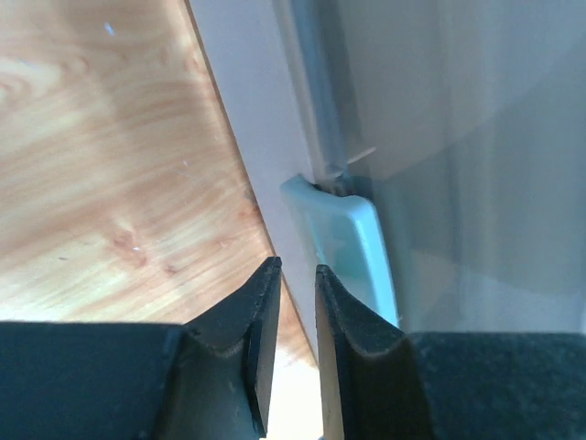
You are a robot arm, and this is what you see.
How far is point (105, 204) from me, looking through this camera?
20.0 centimeters
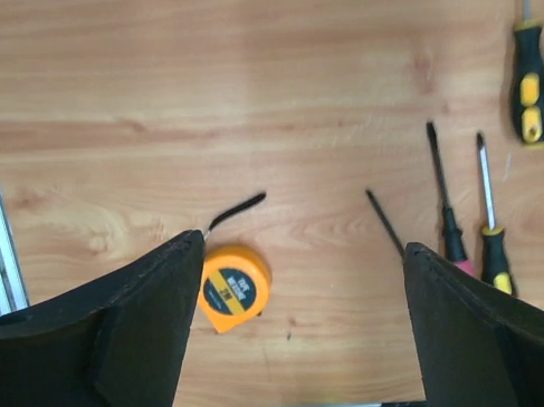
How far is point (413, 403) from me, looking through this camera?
38.6 centimeters
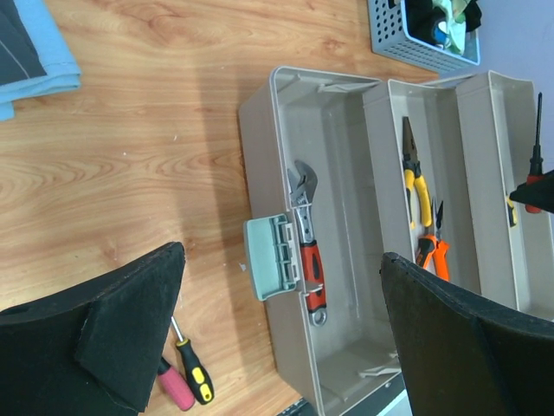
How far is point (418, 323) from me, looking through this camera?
10.5 centimeters
